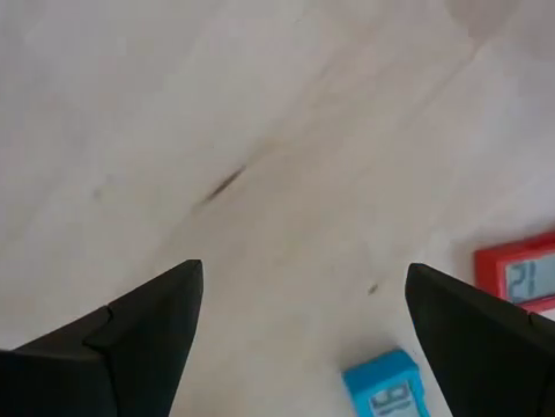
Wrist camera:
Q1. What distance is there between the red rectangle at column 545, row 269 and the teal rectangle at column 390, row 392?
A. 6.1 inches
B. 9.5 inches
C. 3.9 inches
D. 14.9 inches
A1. C

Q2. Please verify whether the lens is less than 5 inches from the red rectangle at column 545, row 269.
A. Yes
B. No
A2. B

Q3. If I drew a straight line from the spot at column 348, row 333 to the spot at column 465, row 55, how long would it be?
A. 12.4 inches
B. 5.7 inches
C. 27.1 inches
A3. B

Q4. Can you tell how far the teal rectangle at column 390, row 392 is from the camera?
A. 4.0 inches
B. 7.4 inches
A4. B

